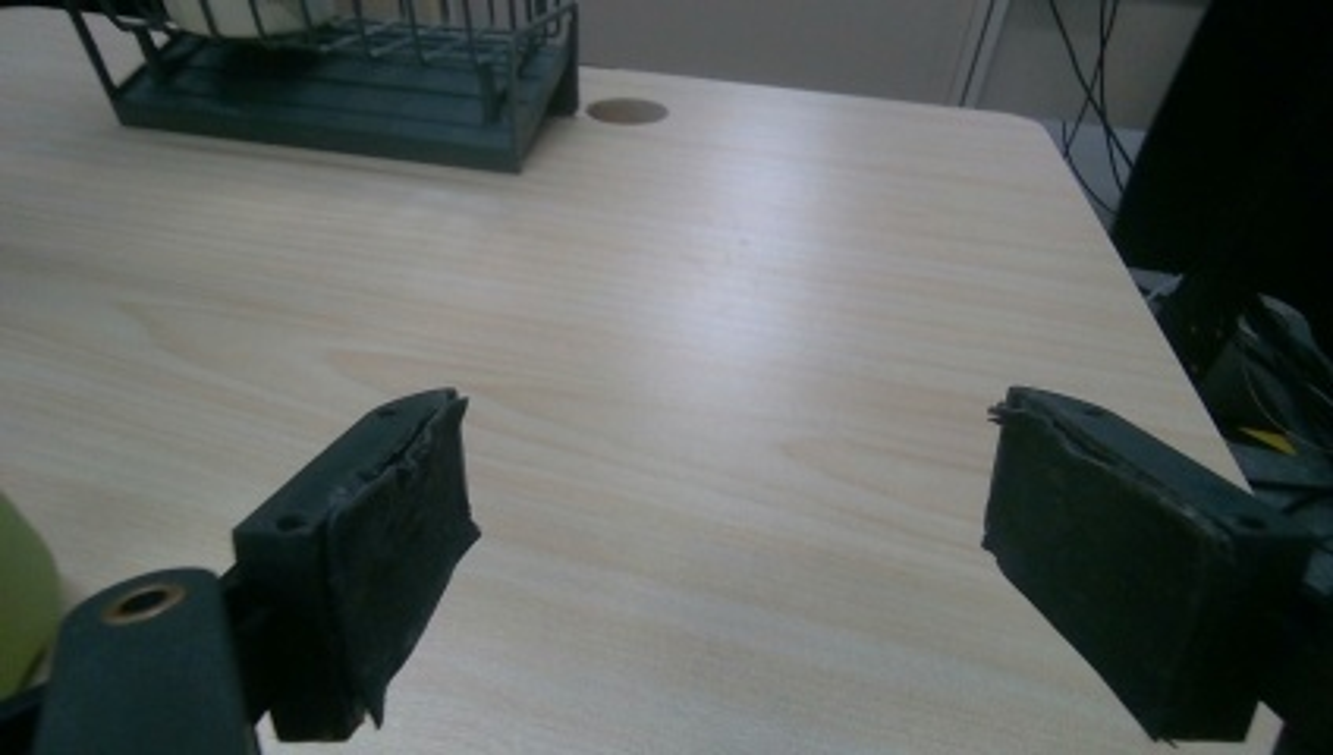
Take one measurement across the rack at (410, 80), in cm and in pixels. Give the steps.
Physical span ≈ 24.6 cm
Edges: (105, 86), (576, 86)
Apparent span = 576 - 105 = 471 px
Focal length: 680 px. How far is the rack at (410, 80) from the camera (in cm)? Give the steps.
Distance from the camera = focal length · physical span / apparent span = 680 · 24.6 / 471 = 35.5 cm
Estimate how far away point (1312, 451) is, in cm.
112.4
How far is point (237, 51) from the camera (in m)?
0.375
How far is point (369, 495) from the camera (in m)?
0.067
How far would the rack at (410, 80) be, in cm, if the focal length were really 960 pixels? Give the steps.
Distance from the camera = focal length · physical span / apparent span = 960 · 24.6 / 471 = 50.1 cm
